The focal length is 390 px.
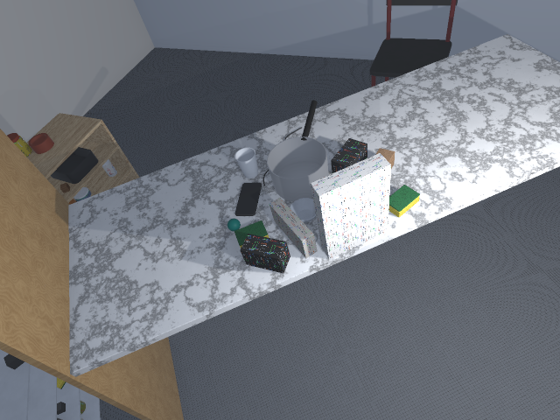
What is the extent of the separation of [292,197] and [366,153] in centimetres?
30.7

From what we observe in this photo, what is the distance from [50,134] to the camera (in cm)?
195.2

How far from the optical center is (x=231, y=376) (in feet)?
6.18

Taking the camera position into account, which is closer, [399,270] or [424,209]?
[424,209]

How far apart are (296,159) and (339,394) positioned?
107.5 cm

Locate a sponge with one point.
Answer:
[252,229]

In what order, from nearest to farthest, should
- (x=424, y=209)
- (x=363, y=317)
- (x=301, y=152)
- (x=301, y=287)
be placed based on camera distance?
(x=424, y=209), (x=301, y=152), (x=363, y=317), (x=301, y=287)

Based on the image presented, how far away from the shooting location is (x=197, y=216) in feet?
4.46

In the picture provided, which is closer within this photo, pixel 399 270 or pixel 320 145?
pixel 320 145

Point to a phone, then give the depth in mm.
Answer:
(248, 199), 1355 mm

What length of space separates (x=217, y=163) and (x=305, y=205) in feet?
1.42

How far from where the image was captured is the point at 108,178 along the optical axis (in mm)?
2184

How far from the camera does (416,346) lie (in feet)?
5.98

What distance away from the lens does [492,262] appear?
201.5cm

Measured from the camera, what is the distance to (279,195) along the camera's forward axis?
4.432 ft

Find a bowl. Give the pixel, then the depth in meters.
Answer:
(304, 209), 1.289 meters

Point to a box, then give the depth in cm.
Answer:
[349,155], 132.1 cm

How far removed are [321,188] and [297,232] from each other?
0.693ft

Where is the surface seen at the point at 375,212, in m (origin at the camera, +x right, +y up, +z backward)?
(0.264, -0.006, -1.084)

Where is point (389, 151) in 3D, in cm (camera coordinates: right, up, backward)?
(36.6, 19.4, -130.8)

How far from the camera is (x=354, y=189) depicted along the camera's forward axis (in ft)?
3.21
